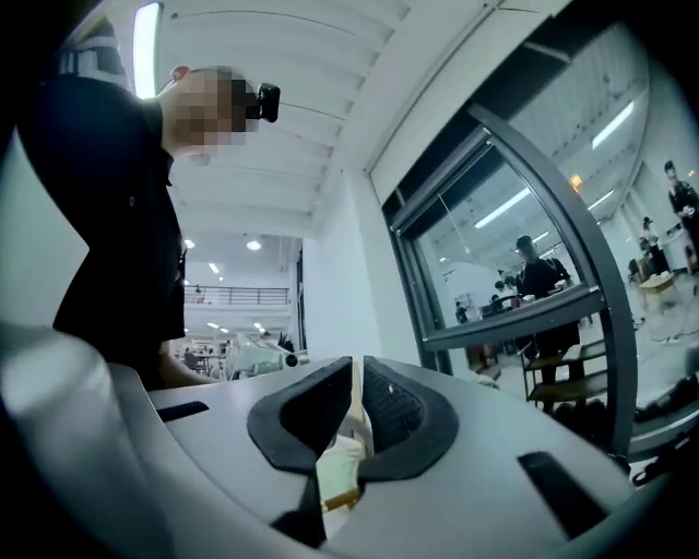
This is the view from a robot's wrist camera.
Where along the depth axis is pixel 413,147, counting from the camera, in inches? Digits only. 34.0
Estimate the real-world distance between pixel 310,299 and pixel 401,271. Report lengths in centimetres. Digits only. 175.1
